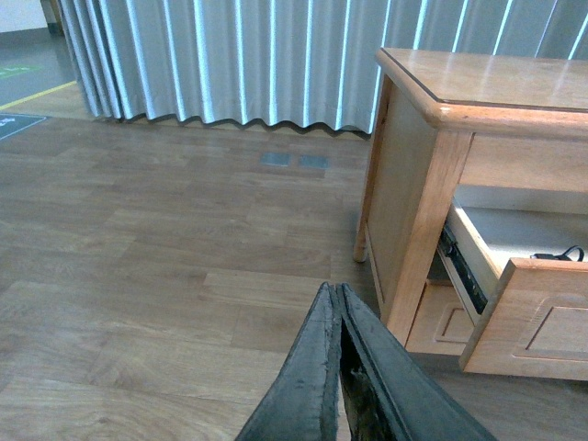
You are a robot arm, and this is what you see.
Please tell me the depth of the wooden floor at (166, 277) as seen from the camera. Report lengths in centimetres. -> I'd estimate 91.2 cm.
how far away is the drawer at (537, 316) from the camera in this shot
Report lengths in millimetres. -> That's 328 mm.
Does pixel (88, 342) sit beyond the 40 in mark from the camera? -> no
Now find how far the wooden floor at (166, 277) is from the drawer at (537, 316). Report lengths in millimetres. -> Around 795 mm, point to point.
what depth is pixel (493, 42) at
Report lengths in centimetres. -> 147.7 cm, roughly.
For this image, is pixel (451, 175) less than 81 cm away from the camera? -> yes
